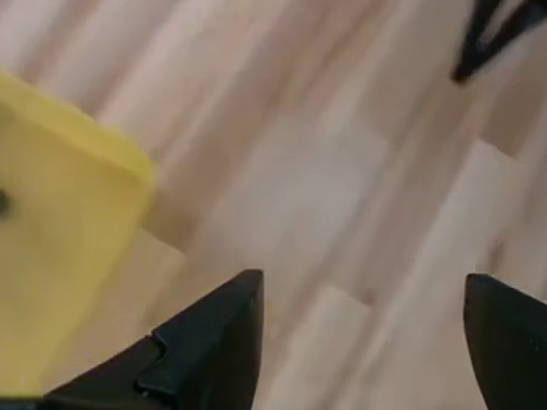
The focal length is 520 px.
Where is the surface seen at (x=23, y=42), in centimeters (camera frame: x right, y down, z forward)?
(-15.7, -10.3, 34.2)

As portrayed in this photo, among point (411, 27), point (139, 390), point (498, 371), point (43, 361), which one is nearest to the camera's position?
point (139, 390)

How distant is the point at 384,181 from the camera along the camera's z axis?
34.6 centimetres

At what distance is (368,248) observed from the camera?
33.8 cm

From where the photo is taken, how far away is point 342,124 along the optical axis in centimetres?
35.0

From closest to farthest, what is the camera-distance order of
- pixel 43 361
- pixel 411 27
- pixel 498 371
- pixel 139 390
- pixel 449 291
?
pixel 139 390 < pixel 498 371 < pixel 43 361 < pixel 449 291 < pixel 411 27

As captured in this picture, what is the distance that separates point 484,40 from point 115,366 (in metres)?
0.271

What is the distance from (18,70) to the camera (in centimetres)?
33.9

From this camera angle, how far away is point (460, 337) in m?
0.333

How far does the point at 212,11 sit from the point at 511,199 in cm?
24.5

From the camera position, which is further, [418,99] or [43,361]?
[418,99]

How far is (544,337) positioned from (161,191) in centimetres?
28.7

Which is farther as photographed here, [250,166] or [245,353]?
[250,166]

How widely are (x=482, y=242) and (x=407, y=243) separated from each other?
0.179 ft

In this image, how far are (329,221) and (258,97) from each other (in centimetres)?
9.6

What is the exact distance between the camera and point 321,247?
336 mm

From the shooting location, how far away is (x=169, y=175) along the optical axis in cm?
33.6

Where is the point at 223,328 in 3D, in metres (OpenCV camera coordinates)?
(-0.008, 0.019, 0.081)

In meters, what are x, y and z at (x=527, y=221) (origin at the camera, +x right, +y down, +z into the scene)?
(0.181, 0.012, 0.350)

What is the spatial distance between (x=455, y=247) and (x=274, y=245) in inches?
4.89

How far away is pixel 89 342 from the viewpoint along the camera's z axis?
317mm

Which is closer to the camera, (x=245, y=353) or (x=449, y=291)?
(x=245, y=353)

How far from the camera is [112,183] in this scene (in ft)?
1.092
